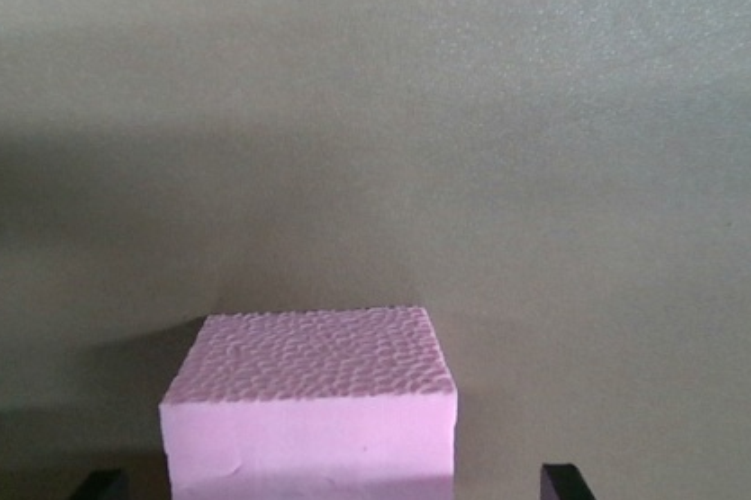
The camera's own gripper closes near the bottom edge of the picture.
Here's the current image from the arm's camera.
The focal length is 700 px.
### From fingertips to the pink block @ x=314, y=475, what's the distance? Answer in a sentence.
The pink block @ x=314, y=475 lies roughly 3.0 cm from the fingertips.

